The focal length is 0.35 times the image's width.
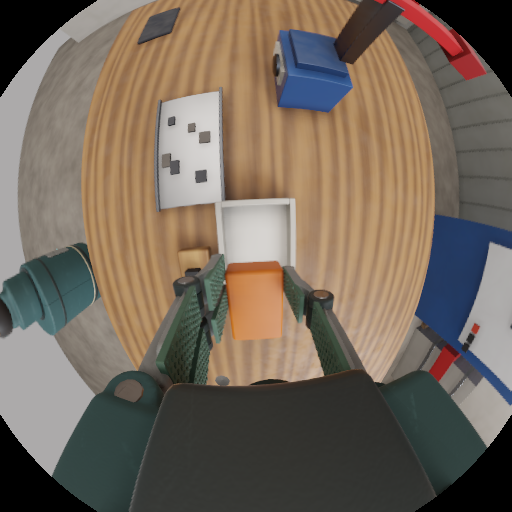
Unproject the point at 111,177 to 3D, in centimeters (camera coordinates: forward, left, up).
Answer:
(34.2, 38.4, 20.9)

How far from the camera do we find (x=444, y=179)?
3.598ft

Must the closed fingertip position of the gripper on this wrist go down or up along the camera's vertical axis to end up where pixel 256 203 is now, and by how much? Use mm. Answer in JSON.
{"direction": "up", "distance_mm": 127}

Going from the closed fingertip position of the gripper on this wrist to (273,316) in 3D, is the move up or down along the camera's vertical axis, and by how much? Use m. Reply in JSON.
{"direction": "down", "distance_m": 0.036}

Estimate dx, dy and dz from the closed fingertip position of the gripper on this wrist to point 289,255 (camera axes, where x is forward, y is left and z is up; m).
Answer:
(0.189, -0.069, 0.032)

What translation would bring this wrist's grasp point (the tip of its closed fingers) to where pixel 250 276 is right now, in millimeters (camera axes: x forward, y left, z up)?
(5, 4, 11)

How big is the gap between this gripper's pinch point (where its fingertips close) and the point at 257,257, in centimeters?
21.6

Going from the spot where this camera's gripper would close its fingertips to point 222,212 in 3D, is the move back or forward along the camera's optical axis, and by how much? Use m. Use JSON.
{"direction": "forward", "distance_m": 0.166}

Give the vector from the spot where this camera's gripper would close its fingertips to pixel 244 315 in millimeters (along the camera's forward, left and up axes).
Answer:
(18, 12, -34)

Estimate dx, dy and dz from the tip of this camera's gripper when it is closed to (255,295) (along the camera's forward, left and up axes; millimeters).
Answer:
(11, 0, -10)

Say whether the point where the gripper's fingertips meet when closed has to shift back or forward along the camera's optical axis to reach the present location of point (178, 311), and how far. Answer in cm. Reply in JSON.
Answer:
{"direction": "back", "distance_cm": 9.2}

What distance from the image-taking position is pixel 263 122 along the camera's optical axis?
13.11 inches

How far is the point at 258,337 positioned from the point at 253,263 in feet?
0.29

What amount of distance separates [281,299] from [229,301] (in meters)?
0.06

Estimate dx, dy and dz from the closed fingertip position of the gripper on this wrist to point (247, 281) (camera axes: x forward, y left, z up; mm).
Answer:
(7, 8, 6)

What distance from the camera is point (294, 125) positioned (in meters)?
0.34

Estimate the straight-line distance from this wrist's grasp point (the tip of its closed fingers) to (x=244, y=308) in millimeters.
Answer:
31

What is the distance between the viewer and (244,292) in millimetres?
183

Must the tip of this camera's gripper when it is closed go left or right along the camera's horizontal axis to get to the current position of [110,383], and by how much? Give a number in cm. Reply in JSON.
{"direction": "left", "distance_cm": 4.5}

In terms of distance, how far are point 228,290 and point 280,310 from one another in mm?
61
